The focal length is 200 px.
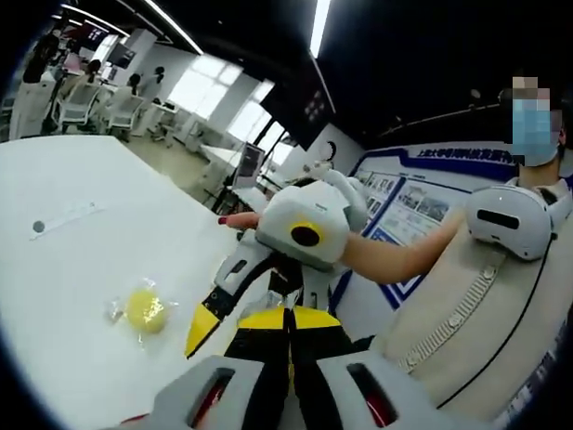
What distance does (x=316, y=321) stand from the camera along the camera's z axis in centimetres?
8.2

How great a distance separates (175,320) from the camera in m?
0.32

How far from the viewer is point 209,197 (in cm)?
298.3

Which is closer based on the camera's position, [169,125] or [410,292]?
[410,292]

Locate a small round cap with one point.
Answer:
(38, 228)

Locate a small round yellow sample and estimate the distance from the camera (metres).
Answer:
(145, 311), 0.252 metres

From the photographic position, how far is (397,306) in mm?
1338

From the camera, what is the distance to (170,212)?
0.63 m

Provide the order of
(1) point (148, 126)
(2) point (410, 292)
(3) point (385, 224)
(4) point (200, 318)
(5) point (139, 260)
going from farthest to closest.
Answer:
(1) point (148, 126) → (3) point (385, 224) → (2) point (410, 292) → (5) point (139, 260) → (4) point (200, 318)

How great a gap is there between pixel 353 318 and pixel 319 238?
207.4 cm

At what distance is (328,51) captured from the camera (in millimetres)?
2258

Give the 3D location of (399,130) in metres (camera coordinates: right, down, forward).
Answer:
(1.976, -1.479, 2.793)

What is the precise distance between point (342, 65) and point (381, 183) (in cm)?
208.2

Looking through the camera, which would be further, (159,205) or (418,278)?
(418,278)

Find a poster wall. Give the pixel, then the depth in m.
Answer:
(405, 212), 1.947 m

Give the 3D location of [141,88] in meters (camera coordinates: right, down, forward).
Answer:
(-2.457, -2.138, 2.111)

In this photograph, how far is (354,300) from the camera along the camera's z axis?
6.433 ft

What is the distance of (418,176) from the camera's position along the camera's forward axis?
2.01 metres

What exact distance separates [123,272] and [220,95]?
5304mm

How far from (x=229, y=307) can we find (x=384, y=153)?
158.48 inches
